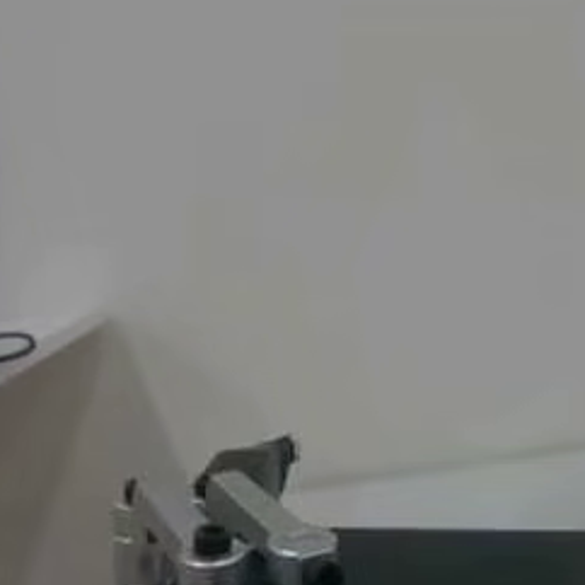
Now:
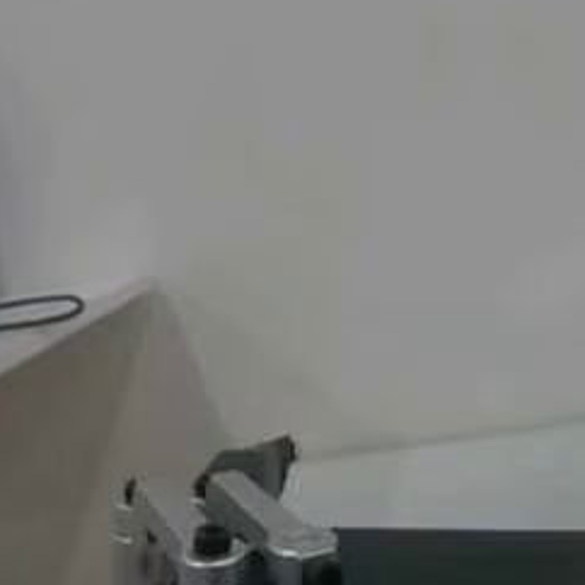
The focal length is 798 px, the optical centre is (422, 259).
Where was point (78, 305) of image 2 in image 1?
[29, 343]
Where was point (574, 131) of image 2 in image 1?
[527, 172]
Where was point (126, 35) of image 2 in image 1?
[84, 70]
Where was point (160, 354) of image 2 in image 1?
[114, 388]
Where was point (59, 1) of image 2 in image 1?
[16, 35]
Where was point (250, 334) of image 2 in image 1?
[205, 369]
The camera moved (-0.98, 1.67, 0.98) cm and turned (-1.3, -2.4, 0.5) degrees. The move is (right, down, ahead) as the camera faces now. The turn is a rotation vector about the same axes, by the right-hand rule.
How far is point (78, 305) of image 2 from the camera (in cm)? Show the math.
In image 1: (29, 343)
Lens distortion: small
Without the rotation = (29, 343) rotated by (1.3, 2.4, -0.5) degrees = (71, 326)
Disparity in y = 326 - 305 = 21 px
Pixels from centre = 326 - 259 = 67 px
Depth = (focal length * move down - pixels from centre * move ahead) / disparity = (798 * 1.67 - 67 * 0.98) / 21 = (1332.66 - 65.66) / 21 = 1267 / 21 = 60.3 cm
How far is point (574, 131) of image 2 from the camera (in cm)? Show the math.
In image 1: (527, 172)
Lens distortion: small
Without the rotation = (527, 172) rotated by (1.3, 2.4, -0.5) degrees = (561, 152)
Disparity in y = 152 - 131 = 21 px
Pixels from centre = 152 - 259 = -107 px
Depth = (focal length * move down - pixels from centre * move ahead) / disparity = (798 * 1.67 - (-107) * 0.98) / 21 = (1332.66 - (-104.86)) / 21 = 1437.52 / 21 = 68.5 cm
